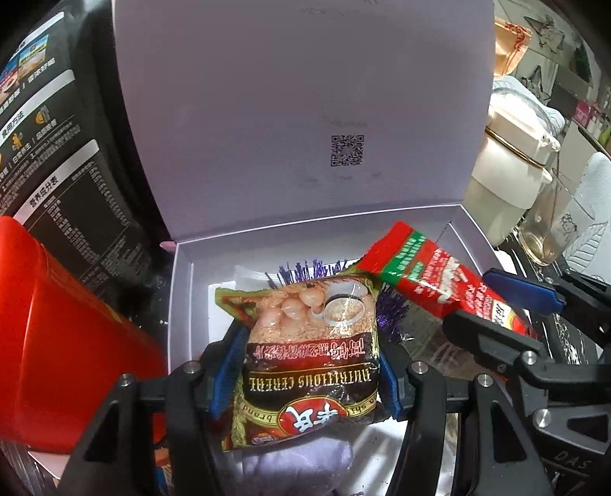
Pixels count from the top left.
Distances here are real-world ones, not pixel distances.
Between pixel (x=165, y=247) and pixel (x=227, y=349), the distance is 5 inches.
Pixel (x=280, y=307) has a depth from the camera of 4 inches.
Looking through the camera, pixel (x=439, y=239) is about 8 inches away.
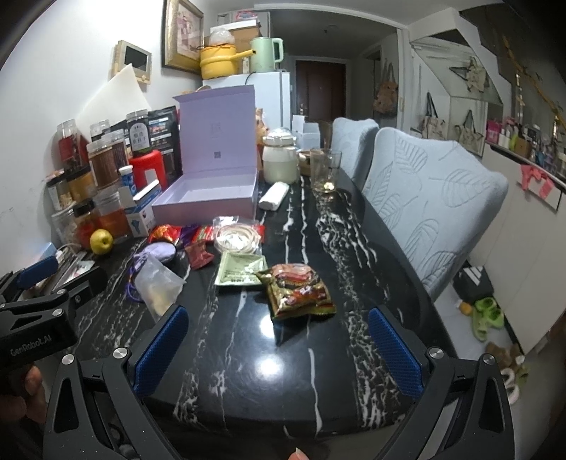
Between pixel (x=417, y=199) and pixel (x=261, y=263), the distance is 14 inches.
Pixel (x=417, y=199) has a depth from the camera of 16 inches.
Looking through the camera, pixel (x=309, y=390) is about 7 inches away.
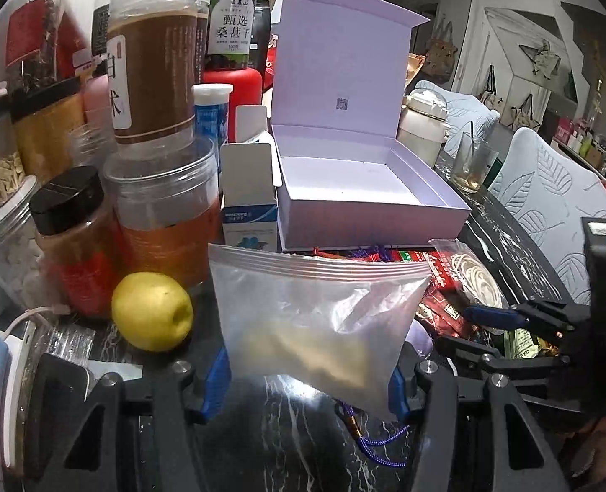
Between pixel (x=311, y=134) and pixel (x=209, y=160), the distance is 11 inches.
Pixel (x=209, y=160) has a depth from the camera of 6 inches.
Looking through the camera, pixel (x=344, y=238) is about 10 inches away.
